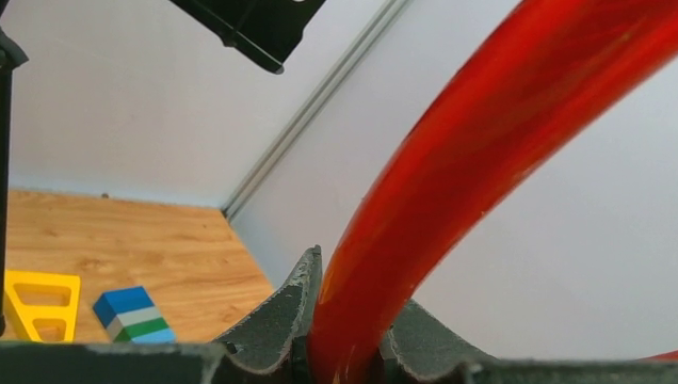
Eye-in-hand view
Query: What's the spatial distance between the spot at (13, 182) and the spot at (57, 84)? (in centimetres)
Result: 17.3 centimetres
Query: Do you think the spot at (357, 141) or the spot at (57, 84) is closer to the camera?
Result: the spot at (57, 84)
Query: the camera and the spot at (385, 13) less than 40 centimetres apart? True or false?
Result: false
Query: How far is the spot at (554, 326) from where the picture was taken? (in centimetres)
Result: 72.9 centimetres
Query: 50 centimetres — is the spot at (13, 182) closer than that to the camera? True or false?
Result: false
Query: Report the depth value at the spot at (73, 123). (in centimetres)
Result: 69.6 centimetres
Query: How far from the camera would you say the spot at (92, 129) is? (in centimetres)
Result: 72.4 centimetres
